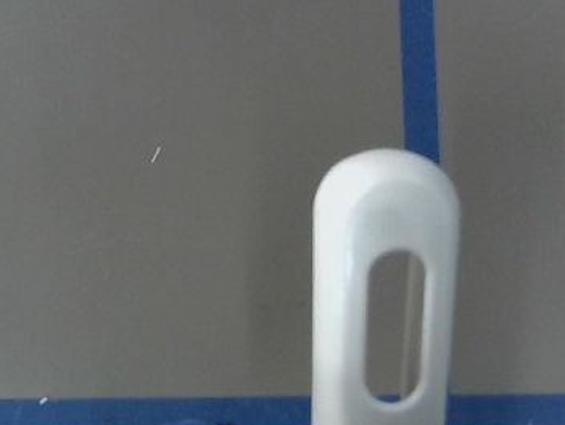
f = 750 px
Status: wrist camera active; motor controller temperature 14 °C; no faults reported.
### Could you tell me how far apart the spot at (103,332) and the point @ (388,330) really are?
Approximately 8.0 centimeters.

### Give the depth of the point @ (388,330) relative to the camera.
Approximately 21.3 centimeters.

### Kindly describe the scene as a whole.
A plain grey surface fills most of the view, with one blue strip running along the bottom and another descending from the top on the right. A smooth white object with a rounded end and a long slot rises from the lower edge, right of centre. A few tiny white specks or slivers are visible on the left side.

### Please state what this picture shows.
The picture shows a white, rounded object with an elongated opening in front of a grey surface marked with blue strips.

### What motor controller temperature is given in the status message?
The reported motor controller temperature is 14 °C.

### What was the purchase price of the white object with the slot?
The photo cannot tell.

